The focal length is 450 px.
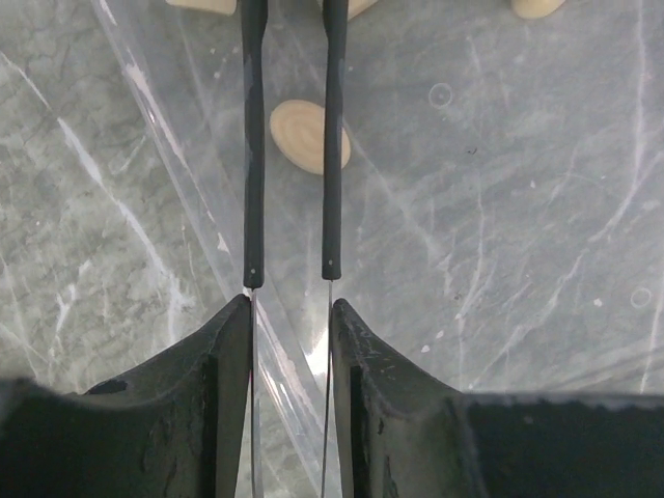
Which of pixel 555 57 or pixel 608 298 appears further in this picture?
pixel 608 298

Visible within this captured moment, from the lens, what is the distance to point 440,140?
0.210 metres

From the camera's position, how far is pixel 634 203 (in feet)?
0.743

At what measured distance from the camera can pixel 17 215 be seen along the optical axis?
0.201 metres

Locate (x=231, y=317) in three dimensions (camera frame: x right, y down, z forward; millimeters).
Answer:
(-26, 18, 116)

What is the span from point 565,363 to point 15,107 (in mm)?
300

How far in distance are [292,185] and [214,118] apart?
4.6 cm

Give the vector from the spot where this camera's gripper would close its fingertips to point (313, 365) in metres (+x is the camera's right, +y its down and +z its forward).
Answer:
(0.003, 0.043, 0.086)

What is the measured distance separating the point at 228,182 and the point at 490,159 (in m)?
0.123

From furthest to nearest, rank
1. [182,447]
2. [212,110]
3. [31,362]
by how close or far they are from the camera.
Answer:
[31,362] → [212,110] → [182,447]

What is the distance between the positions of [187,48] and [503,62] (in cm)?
14.0

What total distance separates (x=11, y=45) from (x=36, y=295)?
0.372 ft

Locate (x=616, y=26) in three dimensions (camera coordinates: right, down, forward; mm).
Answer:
(126, -99, 204)

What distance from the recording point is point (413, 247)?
8.75 inches

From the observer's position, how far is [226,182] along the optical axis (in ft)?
0.675

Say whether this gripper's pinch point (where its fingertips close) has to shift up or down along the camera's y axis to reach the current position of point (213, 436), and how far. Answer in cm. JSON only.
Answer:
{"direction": "down", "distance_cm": 1.7}

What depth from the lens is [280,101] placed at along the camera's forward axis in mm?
199

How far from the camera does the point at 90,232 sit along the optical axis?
20.6 cm

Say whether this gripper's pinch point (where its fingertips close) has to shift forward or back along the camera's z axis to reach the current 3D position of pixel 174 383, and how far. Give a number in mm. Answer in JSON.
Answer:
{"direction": "back", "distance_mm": 72}

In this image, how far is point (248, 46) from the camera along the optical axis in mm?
189

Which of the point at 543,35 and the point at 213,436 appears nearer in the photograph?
the point at 213,436

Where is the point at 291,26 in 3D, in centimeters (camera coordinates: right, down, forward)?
(-1.8, -9.5, 19.1)

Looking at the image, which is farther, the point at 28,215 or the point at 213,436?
the point at 28,215

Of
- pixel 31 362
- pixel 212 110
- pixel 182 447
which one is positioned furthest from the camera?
pixel 31 362

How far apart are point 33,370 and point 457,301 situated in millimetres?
221

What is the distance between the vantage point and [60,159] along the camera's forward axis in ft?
0.644

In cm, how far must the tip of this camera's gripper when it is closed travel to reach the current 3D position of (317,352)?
9.1
